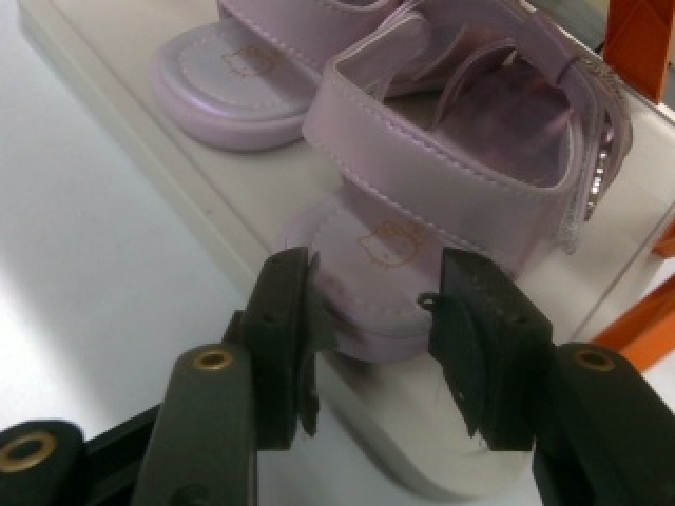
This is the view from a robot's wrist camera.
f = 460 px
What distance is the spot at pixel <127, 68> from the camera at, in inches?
approx. 6.4 in
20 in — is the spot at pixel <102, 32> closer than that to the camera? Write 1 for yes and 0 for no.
1
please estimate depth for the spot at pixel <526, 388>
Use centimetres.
approx. 7.2 cm
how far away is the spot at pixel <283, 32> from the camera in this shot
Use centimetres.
approx. 11.1 cm
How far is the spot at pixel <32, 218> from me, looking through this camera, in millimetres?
approx. 134 mm
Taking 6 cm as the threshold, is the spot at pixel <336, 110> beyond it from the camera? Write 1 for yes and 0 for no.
1
